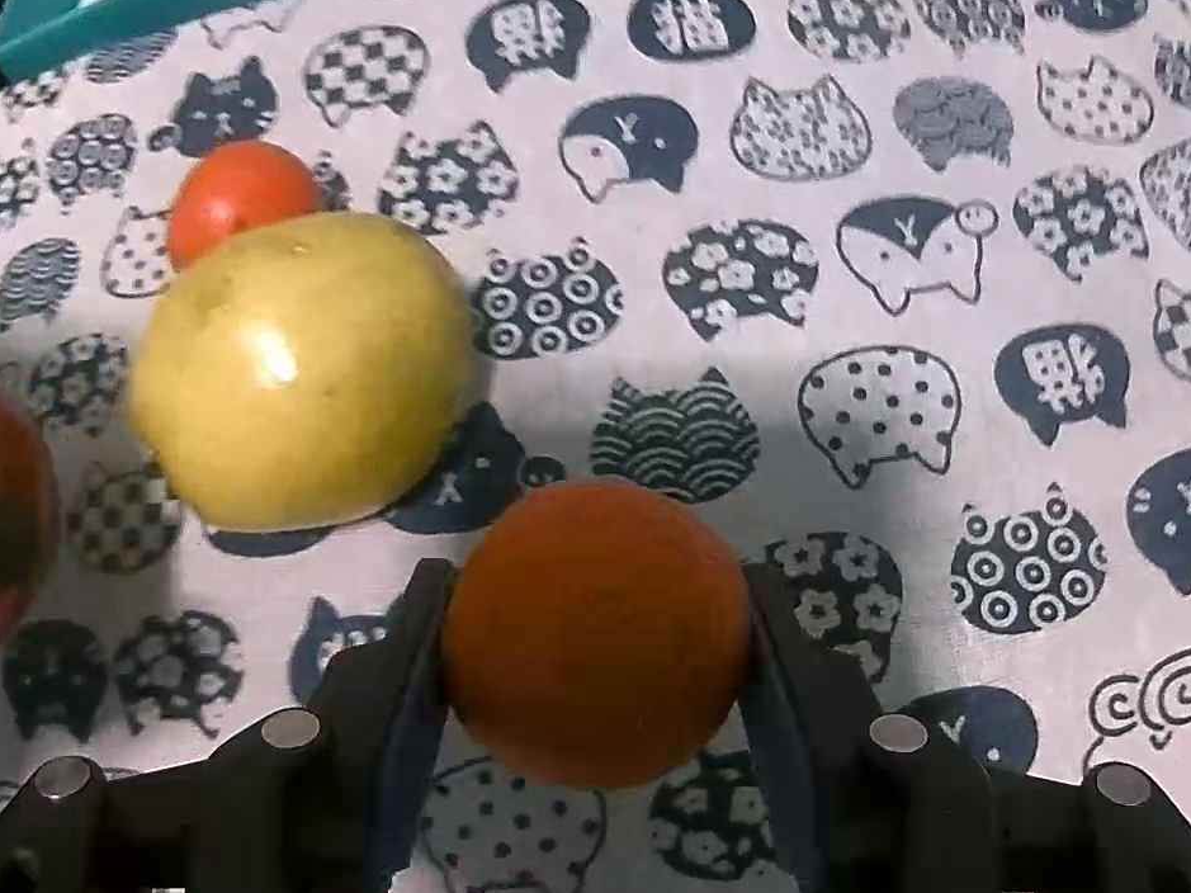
The orange near x=595, y=624, the green-yellow fruit near x=306, y=367: which is bigger in real life?
the green-yellow fruit
relative to the cloth near x=932, y=264, is the orange near x=595, y=624 down or up in the photo
down
Taking the orange near x=595, y=624 as reference, does the cloth near x=932, y=264 lie to the right or left of it in the picture?
right
Which horizontal direction does the orange near x=595, y=624 take toward the green-yellow fruit near x=306, y=367 in this image, right or left?
left
would the green-yellow fruit near x=306, y=367 travel farther from the camera or closer to it on its way to the orange near x=595, y=624?
closer
On screen, must the orange near x=595, y=624 move down or up to reach the green-yellow fruit near x=306, y=367?
up
